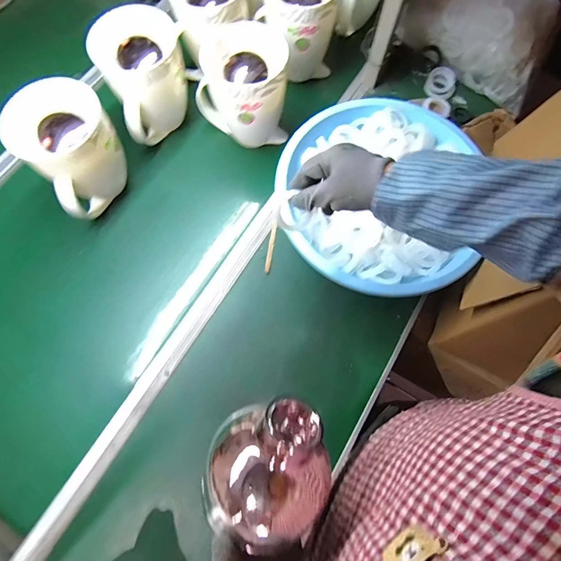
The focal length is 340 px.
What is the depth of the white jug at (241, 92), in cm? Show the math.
Edge pixels: (245, 20), (245, 147)
True span ≈ 26.0 cm
Apparent span = 147 − 20 = 127 px
Depth = focal length × true span / apparent span = 340 × 26.0 / 127 = 69.6 cm
